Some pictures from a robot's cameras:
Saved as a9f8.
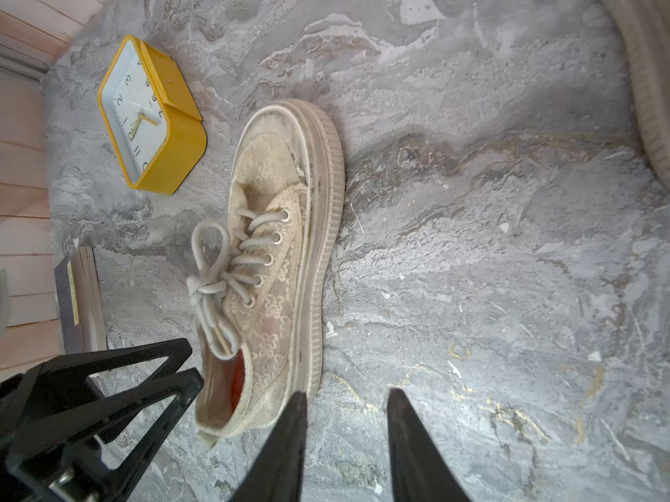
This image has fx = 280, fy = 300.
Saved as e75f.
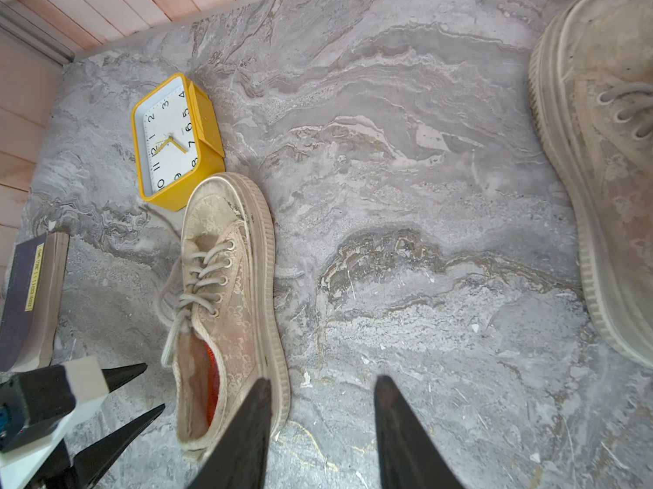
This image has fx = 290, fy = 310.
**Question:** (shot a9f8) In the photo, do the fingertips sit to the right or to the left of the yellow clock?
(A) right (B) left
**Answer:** (A)

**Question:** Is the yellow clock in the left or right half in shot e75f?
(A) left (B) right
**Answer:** (A)

